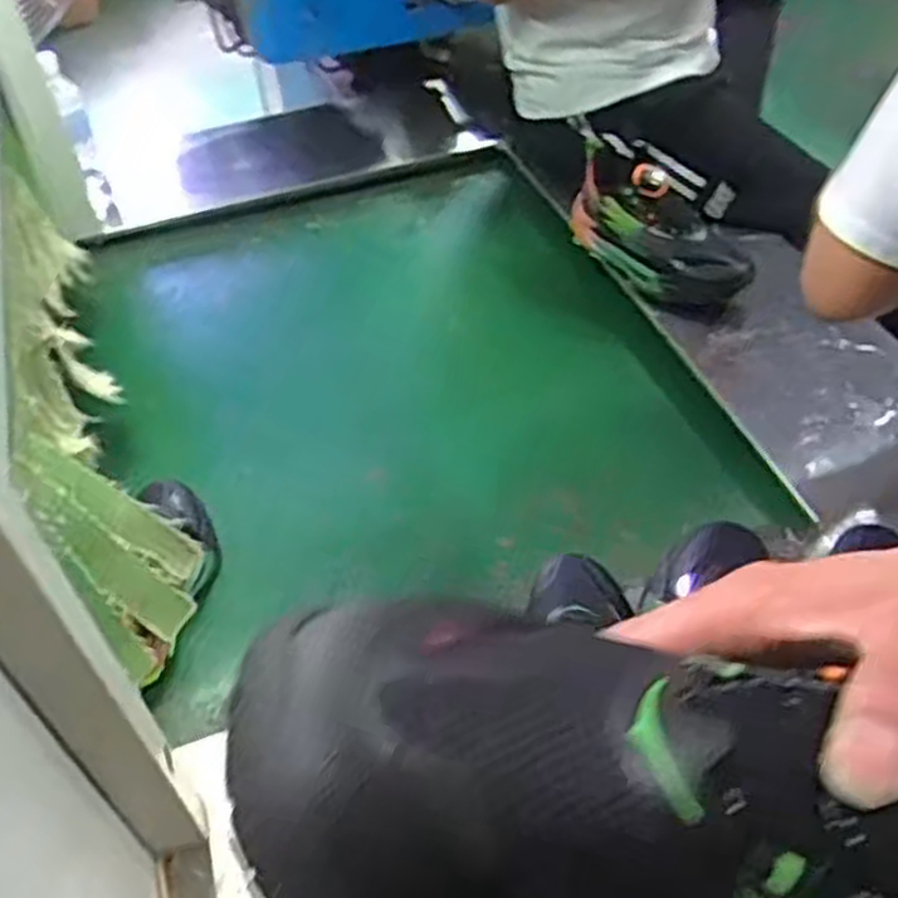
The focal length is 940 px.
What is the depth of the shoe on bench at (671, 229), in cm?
119.9
